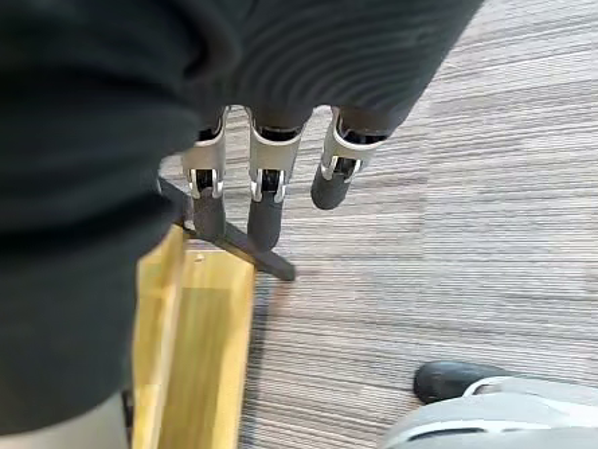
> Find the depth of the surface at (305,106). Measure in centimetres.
approximately 8.2 centimetres
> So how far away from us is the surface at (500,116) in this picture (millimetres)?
approximately 599 millimetres
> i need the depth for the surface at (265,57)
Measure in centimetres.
approximately 6.3 centimetres
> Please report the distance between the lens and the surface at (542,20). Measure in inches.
approximately 24.3 inches
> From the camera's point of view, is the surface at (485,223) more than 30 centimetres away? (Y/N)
Y
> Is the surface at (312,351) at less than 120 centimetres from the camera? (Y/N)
Y
